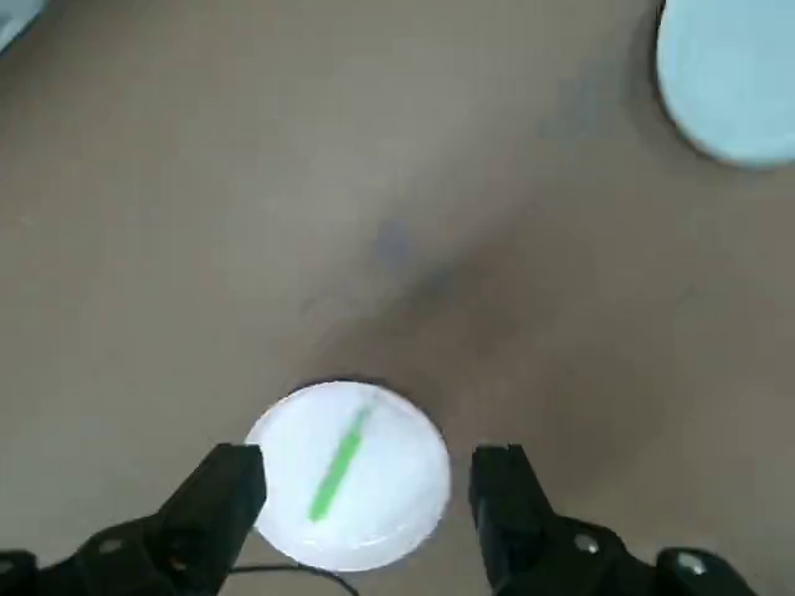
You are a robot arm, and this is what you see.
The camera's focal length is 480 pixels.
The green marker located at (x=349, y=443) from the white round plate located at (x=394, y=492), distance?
Roughly 0.06 meters.

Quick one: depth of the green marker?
Roughly 0.43 meters.

